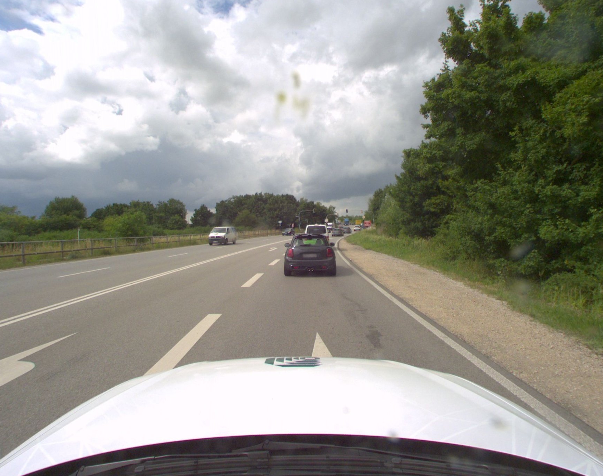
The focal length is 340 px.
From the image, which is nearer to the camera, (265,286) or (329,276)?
(265,286)

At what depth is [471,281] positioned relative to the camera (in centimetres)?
1197

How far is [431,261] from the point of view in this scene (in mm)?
16458

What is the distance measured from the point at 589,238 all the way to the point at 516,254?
9.75 ft

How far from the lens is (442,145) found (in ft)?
40.7

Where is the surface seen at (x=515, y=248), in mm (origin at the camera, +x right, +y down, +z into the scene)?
(6918, 319, 11258)

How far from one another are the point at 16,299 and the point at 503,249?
1386 centimetres

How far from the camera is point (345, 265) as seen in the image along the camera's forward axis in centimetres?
1451

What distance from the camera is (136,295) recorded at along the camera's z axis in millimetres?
8053

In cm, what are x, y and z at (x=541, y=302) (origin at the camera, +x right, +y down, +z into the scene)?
(503, 133, 735)

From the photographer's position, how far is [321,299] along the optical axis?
24.4 feet

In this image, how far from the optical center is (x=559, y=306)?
684 centimetres

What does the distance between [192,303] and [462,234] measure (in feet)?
33.9

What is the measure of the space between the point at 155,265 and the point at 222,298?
977cm

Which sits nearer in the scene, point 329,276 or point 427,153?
point 329,276

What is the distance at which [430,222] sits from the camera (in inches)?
1120

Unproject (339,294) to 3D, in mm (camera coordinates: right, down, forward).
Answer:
(856, 1287, 7838)

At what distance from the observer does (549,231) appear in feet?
29.5

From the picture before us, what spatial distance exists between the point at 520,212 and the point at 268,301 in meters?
7.52

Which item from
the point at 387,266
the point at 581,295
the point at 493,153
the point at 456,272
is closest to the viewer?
the point at 581,295

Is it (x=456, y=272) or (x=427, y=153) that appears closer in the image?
(x=427, y=153)

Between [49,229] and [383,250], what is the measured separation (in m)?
49.1

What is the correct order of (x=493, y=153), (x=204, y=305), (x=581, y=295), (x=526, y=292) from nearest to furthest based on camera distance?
(x=204, y=305), (x=581, y=295), (x=526, y=292), (x=493, y=153)
